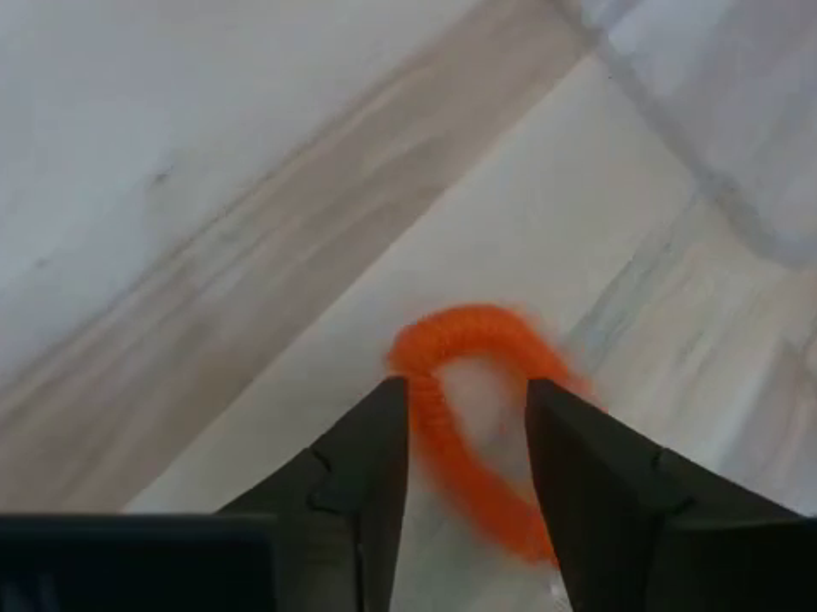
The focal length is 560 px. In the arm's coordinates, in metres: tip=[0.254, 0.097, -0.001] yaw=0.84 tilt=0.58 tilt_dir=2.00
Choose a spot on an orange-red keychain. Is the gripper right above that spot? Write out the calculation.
Orange-red keychain: pixel (472, 416)
Going straight down, the gripper lands at: (456, 406)
Gap right in the image: about 0.004 m
Gap up in the image: about -0.002 m
Image right, in the arm's axes = (cos(yaw), sin(yaw)) = (cos(0.84), sin(0.84)) = (0.667, 0.745)
Image up, in the arm's axes = (-sin(yaw), cos(yaw)) = (-0.745, 0.667)
Move = gap right * image right + gap up * image up = 0.004 * (0.667, 0.745) + (-0.002) * (-0.745, 0.667) = (0.004, 0.002) m
New position = tip + move = (0.254, 0.097) + (0.004, 0.002) = (0.258, 0.099) m
Distance to move = sqrt(0.004^2 + 0.002^2) = 0.004 m
Lined up (within 0.02 m)? 0.004 < 0.02, so yes
